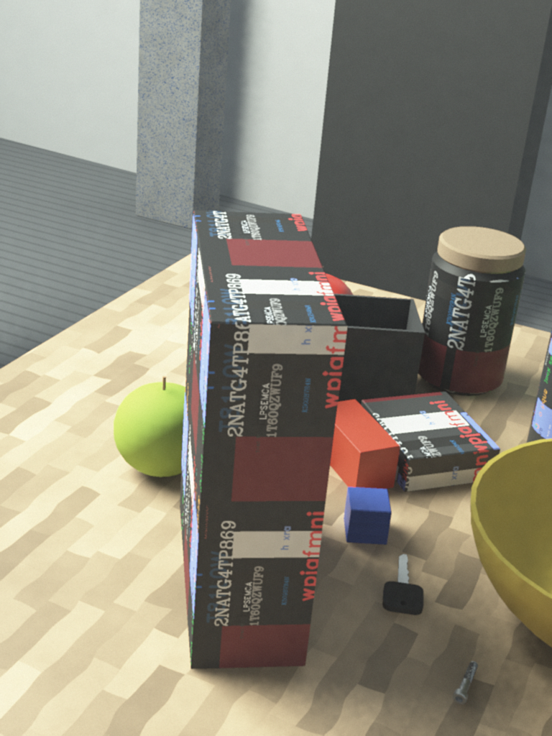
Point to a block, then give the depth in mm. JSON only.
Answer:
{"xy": [367, 515], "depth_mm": 676}

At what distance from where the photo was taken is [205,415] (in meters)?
0.499

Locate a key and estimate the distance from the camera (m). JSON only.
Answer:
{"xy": [402, 593], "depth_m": 0.640}

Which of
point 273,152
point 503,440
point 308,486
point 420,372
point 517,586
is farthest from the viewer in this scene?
point 273,152

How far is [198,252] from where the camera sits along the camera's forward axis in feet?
1.854

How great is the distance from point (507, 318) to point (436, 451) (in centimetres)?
16.3

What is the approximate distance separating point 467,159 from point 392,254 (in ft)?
1.102

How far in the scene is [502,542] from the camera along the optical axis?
0.658m

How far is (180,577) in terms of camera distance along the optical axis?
0.642 metres

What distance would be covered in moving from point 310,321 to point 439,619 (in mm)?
238

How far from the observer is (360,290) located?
1.066 m

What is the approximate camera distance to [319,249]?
9.577 ft

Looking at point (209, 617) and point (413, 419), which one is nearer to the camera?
point (209, 617)

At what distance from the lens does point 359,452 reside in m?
0.722

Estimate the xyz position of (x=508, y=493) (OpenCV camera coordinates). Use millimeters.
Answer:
(150, 81, 674)

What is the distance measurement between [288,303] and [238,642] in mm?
193

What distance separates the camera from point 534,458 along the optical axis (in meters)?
0.684

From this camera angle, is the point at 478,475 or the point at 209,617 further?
the point at 478,475

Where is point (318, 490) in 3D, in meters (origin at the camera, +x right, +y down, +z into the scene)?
(0.022, 0.062, 0.527)
